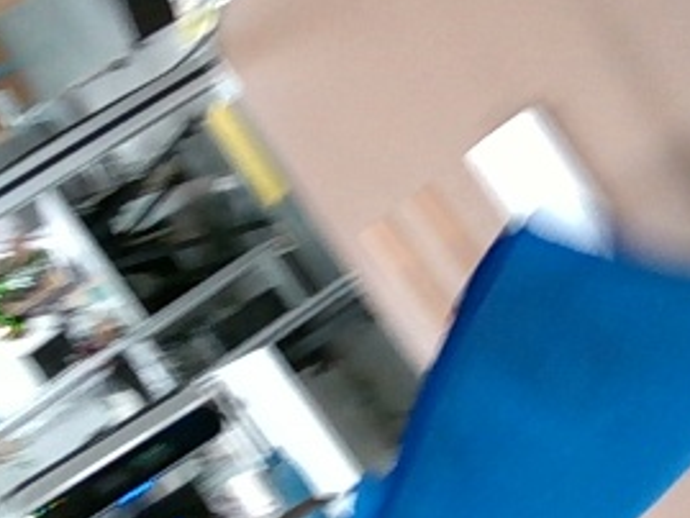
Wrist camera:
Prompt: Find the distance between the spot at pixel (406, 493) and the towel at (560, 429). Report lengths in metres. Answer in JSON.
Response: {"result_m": 0.060}

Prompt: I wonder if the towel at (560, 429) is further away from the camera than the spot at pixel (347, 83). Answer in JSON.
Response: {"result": false}

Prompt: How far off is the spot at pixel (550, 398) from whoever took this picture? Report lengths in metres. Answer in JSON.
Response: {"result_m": 0.355}

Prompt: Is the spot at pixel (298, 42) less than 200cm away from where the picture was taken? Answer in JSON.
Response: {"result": true}

